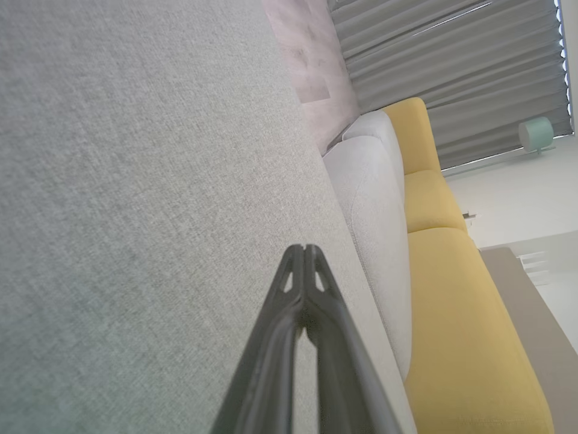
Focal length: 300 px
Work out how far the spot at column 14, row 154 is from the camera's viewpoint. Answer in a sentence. The depth at the spot at column 14, row 154 is 4.0 inches.
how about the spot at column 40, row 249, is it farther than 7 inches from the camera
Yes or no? no
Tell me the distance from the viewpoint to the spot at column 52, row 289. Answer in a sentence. Relative to the camera, the spot at column 52, row 289 sits at a depth of 4.0 inches.
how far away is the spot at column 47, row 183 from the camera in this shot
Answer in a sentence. Looking through the camera, the spot at column 47, row 183 is about 4.3 inches away.
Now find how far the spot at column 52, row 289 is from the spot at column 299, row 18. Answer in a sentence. A straight line from the spot at column 299, row 18 to the spot at column 52, row 289 would be 92.5 inches long.
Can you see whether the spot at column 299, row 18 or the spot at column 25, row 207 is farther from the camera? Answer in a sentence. As for the spot at column 299, row 18 and the spot at column 25, row 207, the farther away is the spot at column 299, row 18.
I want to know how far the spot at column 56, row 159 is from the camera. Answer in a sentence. Along the camera's viewing axis, the spot at column 56, row 159 is 4.4 inches out.
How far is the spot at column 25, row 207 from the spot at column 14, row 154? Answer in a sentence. The distance separating the spot at column 25, row 207 and the spot at column 14, row 154 is roughly 0.7 inches.
